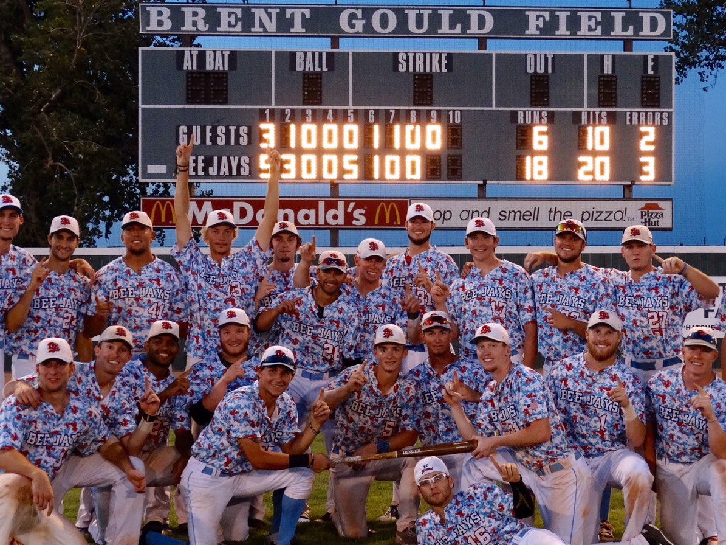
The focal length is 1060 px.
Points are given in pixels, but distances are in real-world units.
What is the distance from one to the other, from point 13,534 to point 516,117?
41.7ft

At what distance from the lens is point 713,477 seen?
21.0ft

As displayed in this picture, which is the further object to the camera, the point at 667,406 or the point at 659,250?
the point at 659,250

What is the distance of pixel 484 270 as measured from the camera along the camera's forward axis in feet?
25.3

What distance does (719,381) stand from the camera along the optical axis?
21.7 feet

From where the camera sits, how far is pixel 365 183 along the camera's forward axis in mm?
17565

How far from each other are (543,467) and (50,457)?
2992mm

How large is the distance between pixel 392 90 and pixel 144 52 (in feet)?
13.5

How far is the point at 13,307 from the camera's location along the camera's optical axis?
24.0 ft

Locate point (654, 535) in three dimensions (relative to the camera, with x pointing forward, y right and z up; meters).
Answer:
(6.54, 1.83, -1.65)

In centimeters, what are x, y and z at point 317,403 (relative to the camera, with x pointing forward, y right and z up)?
(692, -29, -85)

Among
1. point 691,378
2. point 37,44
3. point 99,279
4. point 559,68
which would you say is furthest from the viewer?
point 37,44

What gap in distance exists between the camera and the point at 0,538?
6.16 metres

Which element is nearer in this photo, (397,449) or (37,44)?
(397,449)

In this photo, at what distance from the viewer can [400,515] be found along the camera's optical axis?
7.47 meters

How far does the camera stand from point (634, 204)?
17.4 m

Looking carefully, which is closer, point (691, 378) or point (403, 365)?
point (691, 378)

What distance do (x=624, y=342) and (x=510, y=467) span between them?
56.5 inches

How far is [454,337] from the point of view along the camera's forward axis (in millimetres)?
7559

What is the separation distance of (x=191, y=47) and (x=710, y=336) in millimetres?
13329

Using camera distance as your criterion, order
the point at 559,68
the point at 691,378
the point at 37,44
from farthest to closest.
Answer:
the point at 37,44
the point at 559,68
the point at 691,378

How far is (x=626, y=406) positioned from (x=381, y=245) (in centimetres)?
255

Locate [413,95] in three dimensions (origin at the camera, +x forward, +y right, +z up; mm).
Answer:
(17514, 838, 2906)
